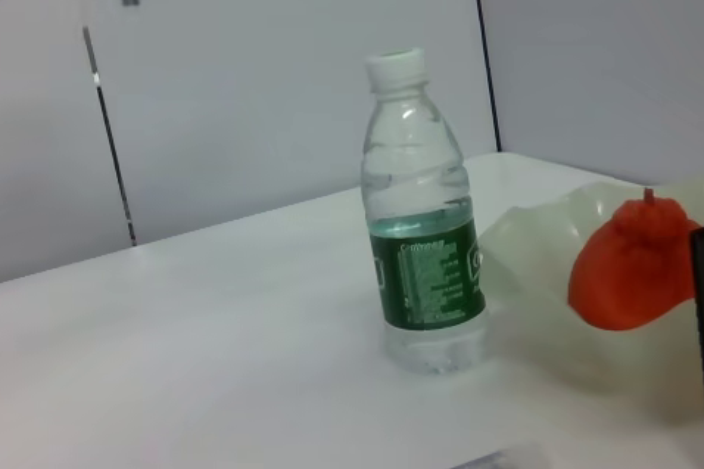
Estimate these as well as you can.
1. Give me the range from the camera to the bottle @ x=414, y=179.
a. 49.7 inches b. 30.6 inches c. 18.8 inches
c
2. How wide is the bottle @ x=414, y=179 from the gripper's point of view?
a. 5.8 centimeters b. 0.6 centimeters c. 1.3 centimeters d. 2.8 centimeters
a
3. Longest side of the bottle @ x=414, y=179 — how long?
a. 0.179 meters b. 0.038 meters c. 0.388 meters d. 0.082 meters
a
